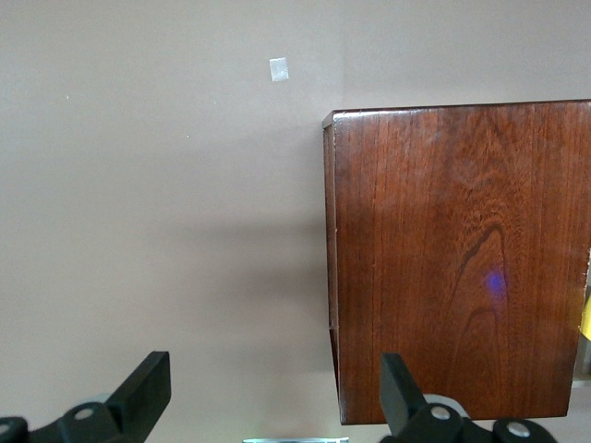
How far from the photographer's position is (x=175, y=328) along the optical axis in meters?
0.614

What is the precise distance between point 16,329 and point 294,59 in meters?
0.649

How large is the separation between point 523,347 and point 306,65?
448mm

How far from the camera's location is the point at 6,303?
0.606m

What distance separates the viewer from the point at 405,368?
0.129m

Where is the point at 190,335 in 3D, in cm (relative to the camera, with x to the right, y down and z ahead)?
(-18.6, 19.0, 61.6)

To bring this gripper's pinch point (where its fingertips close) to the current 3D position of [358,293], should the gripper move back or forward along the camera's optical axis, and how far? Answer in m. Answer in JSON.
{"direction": "forward", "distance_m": 0.203}

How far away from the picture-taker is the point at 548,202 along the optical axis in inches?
13.53

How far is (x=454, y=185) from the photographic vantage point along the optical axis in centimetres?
34.1

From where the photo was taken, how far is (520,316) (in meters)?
0.371

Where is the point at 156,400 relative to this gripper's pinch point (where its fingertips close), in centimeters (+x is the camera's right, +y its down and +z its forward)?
(-4.5, 0.6, -2.6)

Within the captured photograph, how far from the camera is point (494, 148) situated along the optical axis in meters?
0.333

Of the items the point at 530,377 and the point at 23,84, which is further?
the point at 23,84

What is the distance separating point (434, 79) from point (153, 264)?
0.520 metres

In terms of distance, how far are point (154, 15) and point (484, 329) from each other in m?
0.582

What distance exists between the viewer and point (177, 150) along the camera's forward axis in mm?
544

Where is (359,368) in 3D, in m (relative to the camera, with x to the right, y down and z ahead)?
(0.067, 0.156, 0.388)

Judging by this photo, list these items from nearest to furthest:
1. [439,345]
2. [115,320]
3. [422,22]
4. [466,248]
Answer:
[466,248], [439,345], [422,22], [115,320]

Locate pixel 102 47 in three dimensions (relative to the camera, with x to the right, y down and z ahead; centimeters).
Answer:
(-28.1, -25.6, 51.0)

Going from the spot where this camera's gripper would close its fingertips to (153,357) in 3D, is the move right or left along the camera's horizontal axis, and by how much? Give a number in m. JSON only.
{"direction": "left", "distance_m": 0.047}

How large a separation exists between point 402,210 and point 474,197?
0.070 m

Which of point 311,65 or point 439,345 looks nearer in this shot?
point 439,345

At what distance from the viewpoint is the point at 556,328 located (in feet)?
1.227

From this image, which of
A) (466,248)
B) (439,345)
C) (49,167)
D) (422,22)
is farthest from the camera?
(49,167)

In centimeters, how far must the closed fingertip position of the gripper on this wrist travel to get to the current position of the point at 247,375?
51.8

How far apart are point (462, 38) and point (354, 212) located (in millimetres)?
345
